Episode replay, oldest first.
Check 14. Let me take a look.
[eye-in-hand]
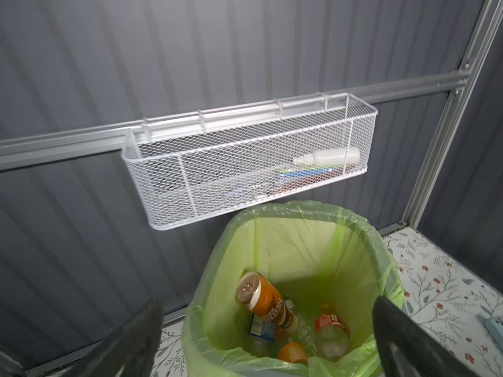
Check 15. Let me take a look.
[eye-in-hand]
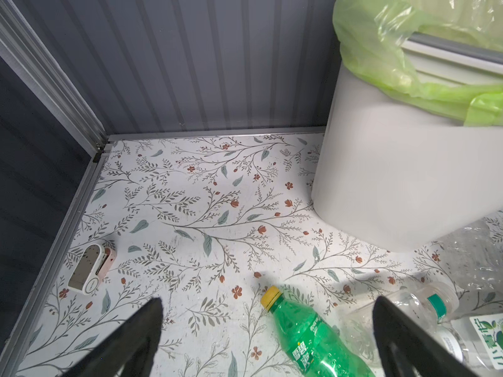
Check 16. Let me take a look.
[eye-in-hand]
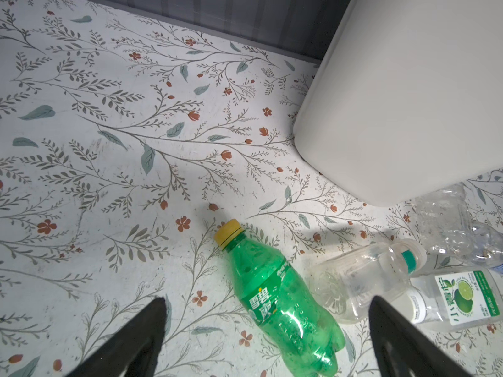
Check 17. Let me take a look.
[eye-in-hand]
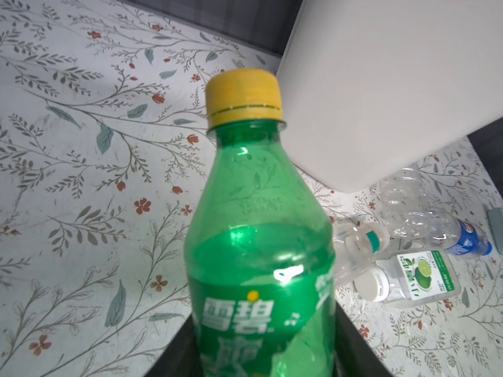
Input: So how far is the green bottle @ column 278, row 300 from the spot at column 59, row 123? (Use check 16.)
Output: 0.313 metres
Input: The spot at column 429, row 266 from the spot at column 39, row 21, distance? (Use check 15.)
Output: They're about 0.757 metres apart.
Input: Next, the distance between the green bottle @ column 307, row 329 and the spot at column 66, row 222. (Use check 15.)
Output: Estimated: 0.495 metres.
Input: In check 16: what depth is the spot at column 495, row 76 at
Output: About 0.131 metres from the camera.
